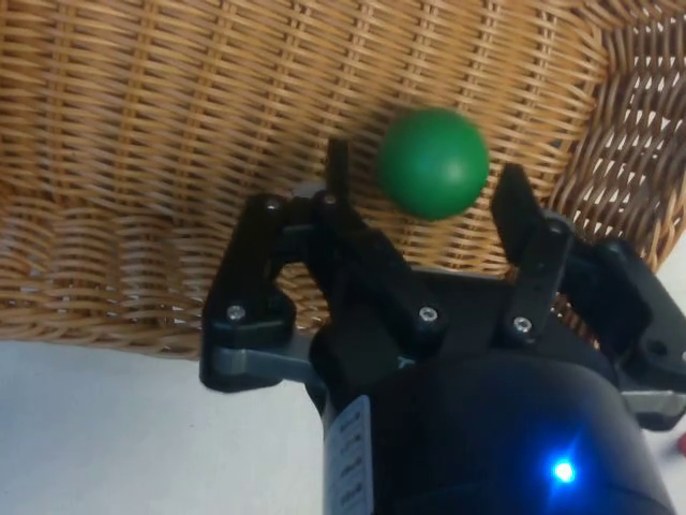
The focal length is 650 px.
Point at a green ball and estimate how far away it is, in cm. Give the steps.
Pixel: (432, 160)
Endpoints: (408, 212), (457, 114)
Size in pixels = √((457 − 408)² + (212 − 114)²) = 110 px
Real size ≈ 3.8 cm
Distance = focal length × real size / size in pixels = 650 × 3.8 / 110 = 22.5 cm
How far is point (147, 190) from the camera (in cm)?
26.6
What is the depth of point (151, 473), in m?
0.371
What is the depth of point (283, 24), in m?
0.243
